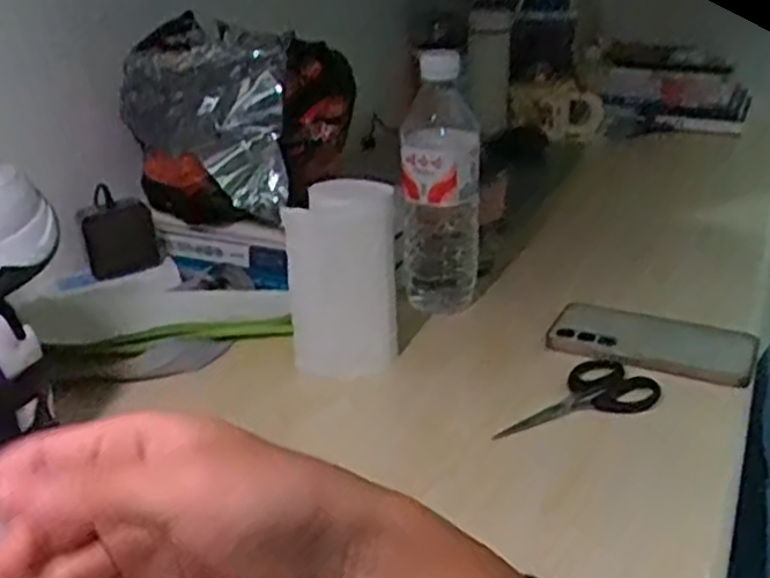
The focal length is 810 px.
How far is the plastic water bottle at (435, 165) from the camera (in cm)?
70.6
